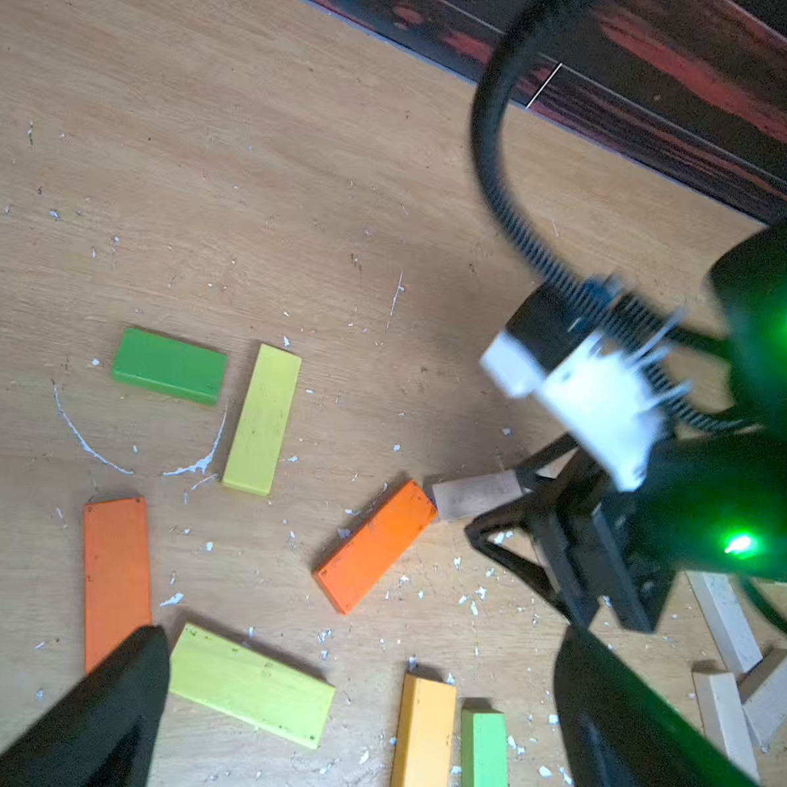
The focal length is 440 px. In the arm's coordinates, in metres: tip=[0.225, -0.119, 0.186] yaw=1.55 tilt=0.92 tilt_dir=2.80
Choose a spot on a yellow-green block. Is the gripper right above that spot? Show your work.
Yellow-green block: at (252, 684)
Going straight down, the gripper lands at: (229, 609)
Gap right in the picture ≈ 0.013 m
Gap up in the picture ≈ -0.033 m
Picture right, in the arm's axes = (cos(yaw), sin(yaw)) = (cos(1.55), sin(1.55)) = (0.021, 1.000)
Picture up, in the arm's axes = (-sin(yaw), cos(yaw)) = (-1.000, 0.021)
Move = gap right × picture right + gap up × picture up = 0.013 × (0.021, 1.000) + (-0.033) × (-1.000, 0.021) = (0.033, 0.012) m
Goal = tip + move = (0.225, -0.119) + (0.033, 0.012) = (0.258, -0.107) m
Length of the move = √(0.033² + 0.012²) = 0.035 m
Lined up (within 0.02 m)? 0.035 ≥ 0.02, so no
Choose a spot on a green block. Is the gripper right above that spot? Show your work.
Green block: at (171, 365)
Going straight down, the gripper lands at: (229, 609)
Gap right in the picture ≈ -0.050 m
Gap up in the picture ≈ 0.127 m
Picture right, in the arm's axes = (cos(yaw), sin(yaw)) = (cos(1.55), sin(1.55)) = (0.021, 1.000)
Picture up, in the arm's axes = (-sin(yaw), cos(yaw)) = (-1.000, 0.021)
Move = gap right × picture right + gap up × picture up = -0.050 × (0.021, 1.000) + 0.127 × (-1.000, 0.021) = (-0.128, -0.047) m
Goal = tip + move = (0.225, -0.119) + (-0.128, -0.047) = (0.097, -0.166) m
Length of the move = √((-0.128)² + (-0.047)²) = 0.136 m
Lined up (within 0.02 m)? 0.136 ≥ 0.02, so no
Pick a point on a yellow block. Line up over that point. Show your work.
Yellow block: at (263, 420)
Going straight down, the gripper lands at: (229, 609)
Gap right in the picture ≈ 0.008 m
Gap up in the picture ≈ 0.102 m
Picture right, in the arm's axes = (cos(yaw), sin(yaw)) = (cos(1.55), sin(1.55)) = (0.021, 1.000)
Picture up, in the arm's axes = (-sin(yaw), cos(yaw)) = (-1.000, 0.021)
Move = gap right × picture right + gap up × picture up = 0.008 × (0.021, 1.000) + 0.102 × (-1.000, 0.021) = (-0.102, 0.010) m
Goal = tip + move = (0.225, -0.119) + (-0.102, 0.010) = (0.123, -0.109) m
Length of the move = √((-0.102)² + 0.010²) = 0.102 m
Lined up already (within 0.02 m)? 0.102 ≥ 0.02, so no
